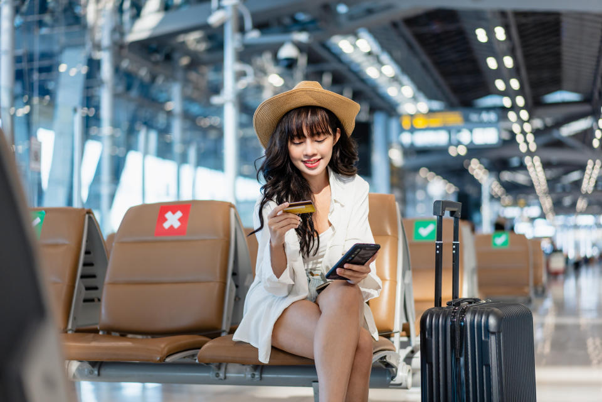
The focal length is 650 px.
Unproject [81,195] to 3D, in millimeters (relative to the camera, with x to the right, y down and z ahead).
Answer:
(-2920, -71, 8602)

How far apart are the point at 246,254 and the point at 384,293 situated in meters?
0.69

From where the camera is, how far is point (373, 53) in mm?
15086

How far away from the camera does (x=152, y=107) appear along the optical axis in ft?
43.4

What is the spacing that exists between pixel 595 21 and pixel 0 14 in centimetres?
925

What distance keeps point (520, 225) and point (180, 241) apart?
154 feet

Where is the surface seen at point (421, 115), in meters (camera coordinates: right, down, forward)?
(3.11, -2.21, 16.66)

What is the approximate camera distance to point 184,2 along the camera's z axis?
471 inches

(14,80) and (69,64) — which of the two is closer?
(14,80)

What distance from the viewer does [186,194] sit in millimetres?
12898

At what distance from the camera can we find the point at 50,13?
942 centimetres

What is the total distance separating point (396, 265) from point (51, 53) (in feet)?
26.9

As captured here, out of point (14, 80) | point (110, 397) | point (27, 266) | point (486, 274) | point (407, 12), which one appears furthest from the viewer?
point (407, 12)

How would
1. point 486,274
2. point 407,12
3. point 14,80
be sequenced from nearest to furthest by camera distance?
1. point 14,80
2. point 486,274
3. point 407,12

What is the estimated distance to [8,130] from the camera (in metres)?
6.58

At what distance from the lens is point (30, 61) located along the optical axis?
8930 mm

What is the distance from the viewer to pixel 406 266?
3107 millimetres

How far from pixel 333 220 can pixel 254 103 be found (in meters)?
15.3

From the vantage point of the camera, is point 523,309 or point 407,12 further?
point 407,12

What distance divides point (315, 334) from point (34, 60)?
8.28 metres

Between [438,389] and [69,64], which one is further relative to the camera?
[69,64]

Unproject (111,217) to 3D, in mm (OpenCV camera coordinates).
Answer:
(-2977, 261, 10133)

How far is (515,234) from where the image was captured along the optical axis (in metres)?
8.76
